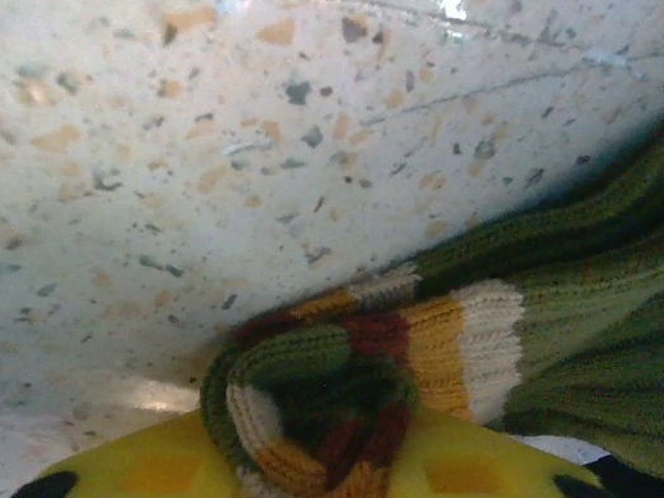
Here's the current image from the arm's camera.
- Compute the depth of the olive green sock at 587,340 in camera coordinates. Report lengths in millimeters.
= 95
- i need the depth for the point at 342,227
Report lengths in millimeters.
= 69
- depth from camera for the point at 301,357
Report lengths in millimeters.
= 75
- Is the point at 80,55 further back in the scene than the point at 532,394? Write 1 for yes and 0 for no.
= 0
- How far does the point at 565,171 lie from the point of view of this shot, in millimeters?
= 81
